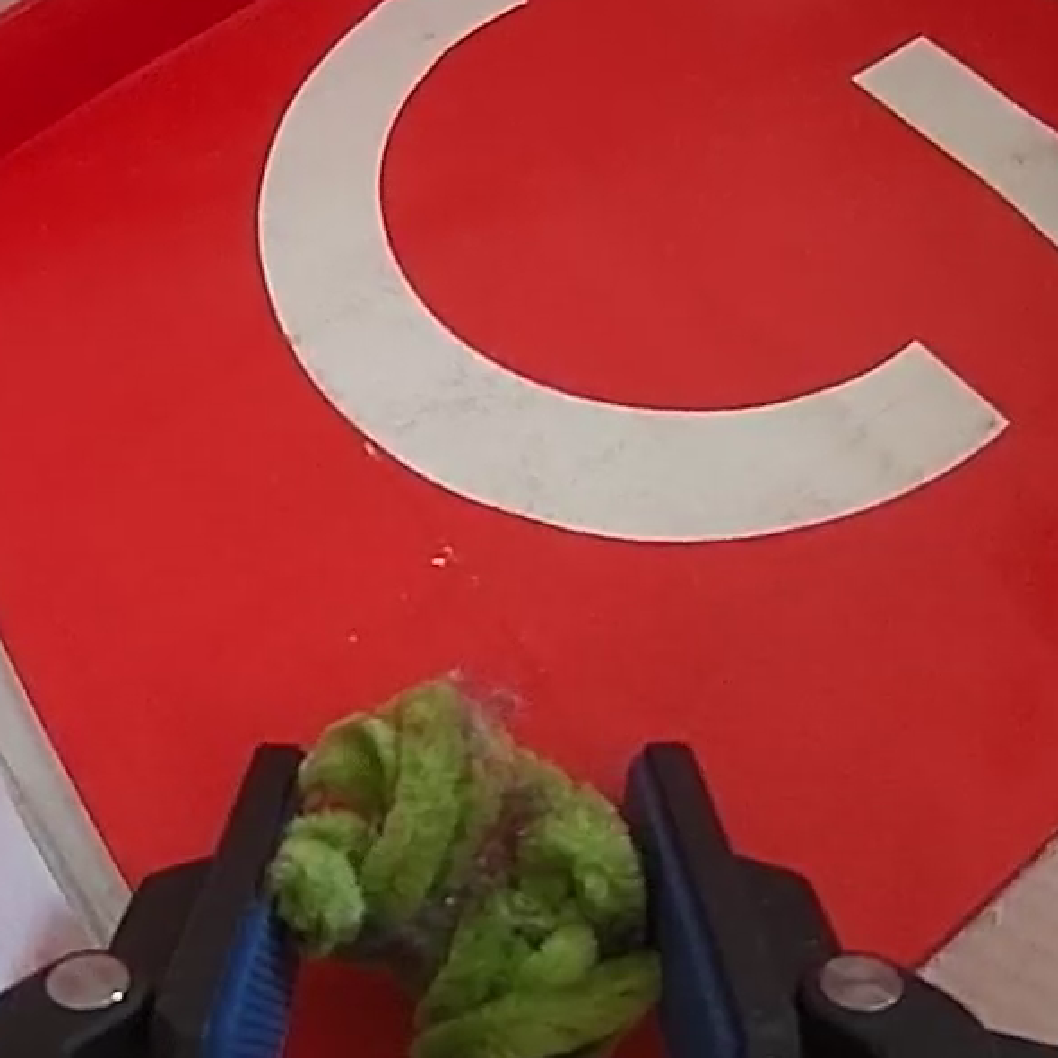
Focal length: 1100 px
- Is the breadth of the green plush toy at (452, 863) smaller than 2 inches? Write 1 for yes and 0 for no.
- 1
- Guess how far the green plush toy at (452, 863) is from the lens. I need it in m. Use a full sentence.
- From where the picture was taken, the green plush toy at (452, 863) is about 0.098 meters away.
